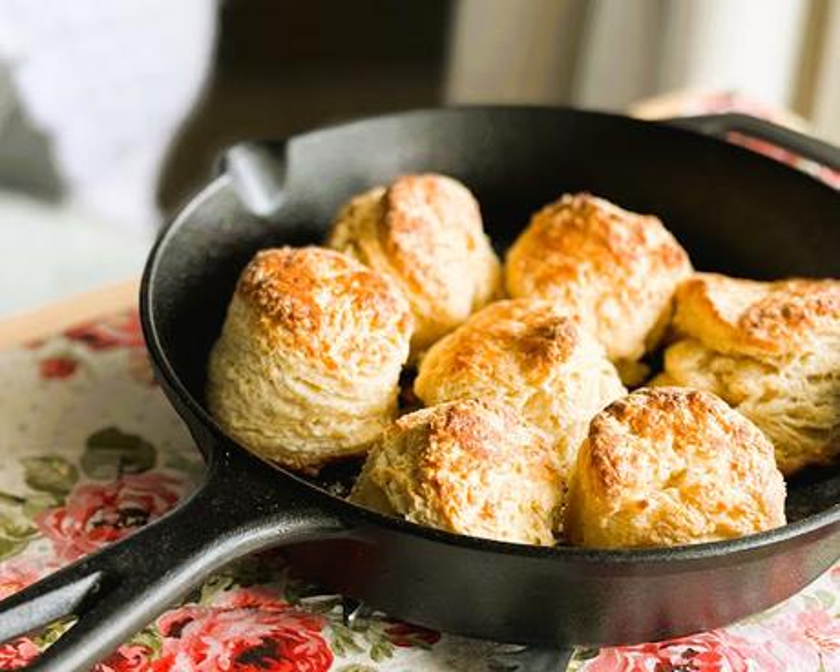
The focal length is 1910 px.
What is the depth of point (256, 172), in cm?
67.9
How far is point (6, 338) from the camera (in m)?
0.692
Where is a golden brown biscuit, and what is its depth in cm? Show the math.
Position in the image: (309, 357)
Edges: (274, 461), (342, 254)
Size in the image = √((342 − 274)² + (461 − 254)²) = 218 px
Physical size ≈ 6.6 cm
Distance = focal length × physical size / size in the image = 1910 × 6.6 / 218 = 57.8 cm
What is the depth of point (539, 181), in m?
0.727
